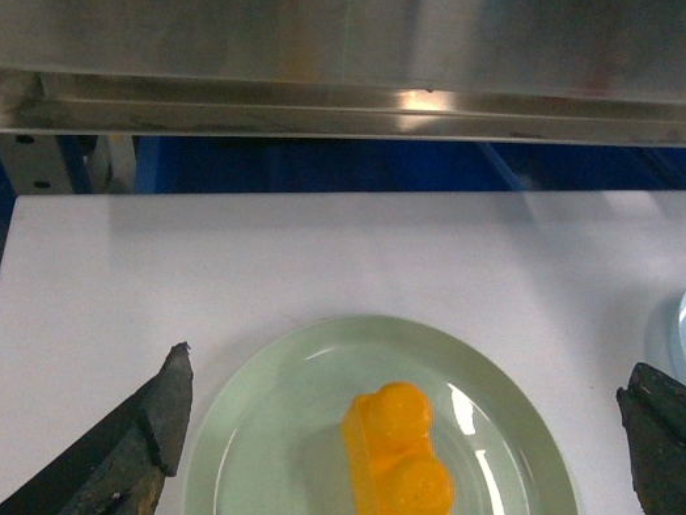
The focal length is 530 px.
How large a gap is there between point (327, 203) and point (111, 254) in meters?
0.142

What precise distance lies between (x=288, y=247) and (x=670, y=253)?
29.3cm

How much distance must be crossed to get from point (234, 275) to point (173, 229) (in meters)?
0.052

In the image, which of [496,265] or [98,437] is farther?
[496,265]

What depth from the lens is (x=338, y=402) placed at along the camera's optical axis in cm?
27.1

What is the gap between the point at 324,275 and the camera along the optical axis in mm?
328

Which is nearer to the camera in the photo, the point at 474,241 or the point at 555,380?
the point at 555,380

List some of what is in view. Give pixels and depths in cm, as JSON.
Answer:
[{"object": "yellow two-stud block", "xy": [399, 481], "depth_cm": 20.1}, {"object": "pale green plate", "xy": [266, 471], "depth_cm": 24.4}]

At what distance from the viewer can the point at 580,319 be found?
34.2 centimetres

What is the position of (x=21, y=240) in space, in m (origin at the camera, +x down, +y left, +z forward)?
(-0.010, 0.187, 0.311)

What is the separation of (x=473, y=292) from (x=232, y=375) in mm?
161

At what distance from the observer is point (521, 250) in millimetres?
374

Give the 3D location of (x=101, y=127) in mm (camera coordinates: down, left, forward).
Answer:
(-65, 121, 269)

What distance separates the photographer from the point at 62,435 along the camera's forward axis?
9.68 inches

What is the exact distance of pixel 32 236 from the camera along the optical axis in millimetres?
313

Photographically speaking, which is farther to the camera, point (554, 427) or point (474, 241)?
point (474, 241)

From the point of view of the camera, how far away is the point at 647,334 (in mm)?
343

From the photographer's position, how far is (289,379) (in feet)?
0.896
